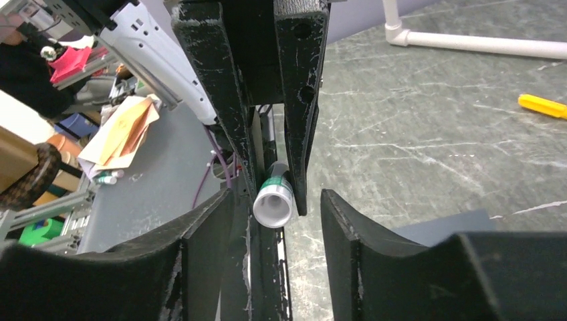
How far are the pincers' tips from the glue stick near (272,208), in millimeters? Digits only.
7

